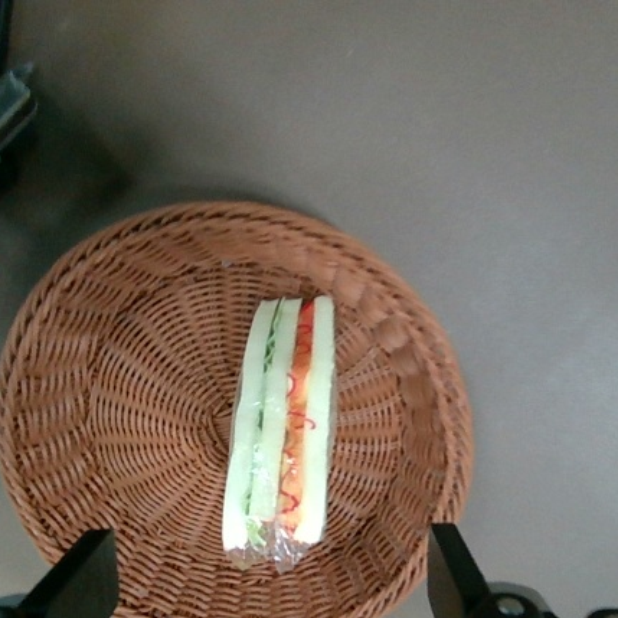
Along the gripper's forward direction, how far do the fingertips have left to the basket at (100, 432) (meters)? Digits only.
0.216
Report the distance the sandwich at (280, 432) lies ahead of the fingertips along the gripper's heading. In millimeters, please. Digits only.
124
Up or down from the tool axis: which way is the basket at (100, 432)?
down
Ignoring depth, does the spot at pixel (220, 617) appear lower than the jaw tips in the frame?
yes
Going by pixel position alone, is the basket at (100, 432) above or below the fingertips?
above
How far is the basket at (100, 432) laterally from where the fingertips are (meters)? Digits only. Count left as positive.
+0.157
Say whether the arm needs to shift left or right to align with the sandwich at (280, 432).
left
